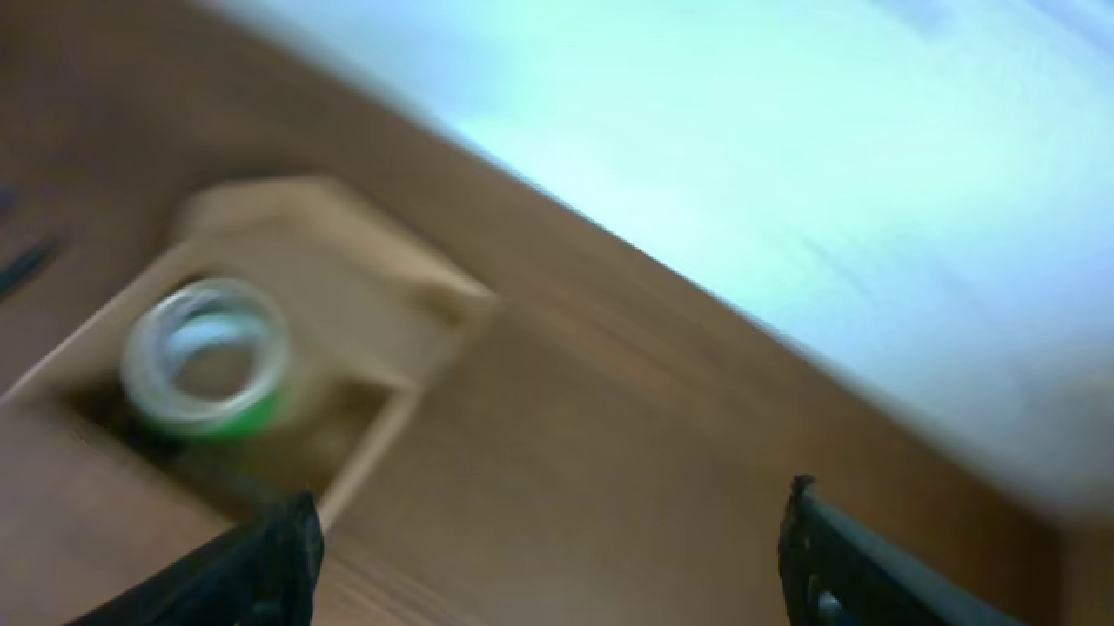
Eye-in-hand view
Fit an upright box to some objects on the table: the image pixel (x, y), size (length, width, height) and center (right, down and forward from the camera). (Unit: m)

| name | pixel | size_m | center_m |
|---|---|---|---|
| cardboard box | [373, 313] | [0.277, 0.263, 0.081] | [-0.217, 0.000, 0.440] |

